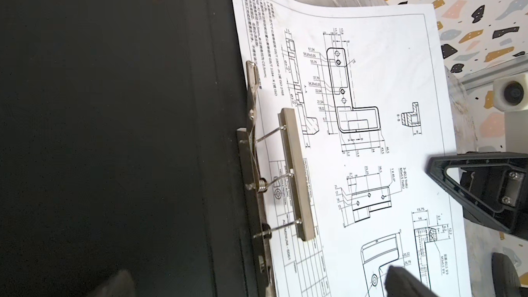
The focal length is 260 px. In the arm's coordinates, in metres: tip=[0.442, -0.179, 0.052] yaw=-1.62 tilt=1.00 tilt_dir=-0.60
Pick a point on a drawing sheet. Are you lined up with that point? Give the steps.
Drawing sheet: at (350, 65)
Spot straight below the gripper: (206, 277)
Offset right in the picture: about 0.132 m
Offset up in the picture: about 0.154 m
Picture right, in the arm's axes = (cos(yaw), sin(yaw)) = (cos(-1.62), sin(-1.62)) = (-0.049, -0.999)
Picture up, in the arm's axes = (-sin(yaw), cos(yaw)) = (0.999, -0.049)
Move = offset right * picture right + offset up * picture up = 0.132 * (-0.049, -0.999) + 0.154 * (0.999, -0.049) = (0.147, -0.139) m
Target = tip + move = (0.442, -0.179) + (0.147, -0.139) = (0.589, -0.318) m
Distance to move = sqrt(0.147^2 + (-0.139)^2) = 0.202 m
Lined up (within 0.02 m)? 0.202 >= 0.02, so no
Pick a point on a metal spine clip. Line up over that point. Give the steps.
Metal spine clip: at (257, 186)
Spot straight below the gripper: (206, 277)
Offset right in the picture: about 0.026 m
Offset up in the picture: about 0.040 m
Picture right, in the arm's axes = (cos(yaw), sin(yaw)) = (cos(-1.62), sin(-1.62)) = (-0.049, -0.999)
Picture up, in the arm's axes = (-sin(yaw), cos(yaw)) = (0.999, -0.049)
Move = offset right * picture right + offset up * picture up = 0.026 * (-0.049, -0.999) + 0.040 * (0.999, -0.049) = (0.039, -0.028) m
Target = tip + move = (0.442, -0.179) + (0.039, -0.028) = (0.481, -0.207) m
Distance to move = sqrt(0.039^2 + (-0.028)^2) = 0.048 m
Lined up already (within 0.02 m)? 0.048 >= 0.02, so no
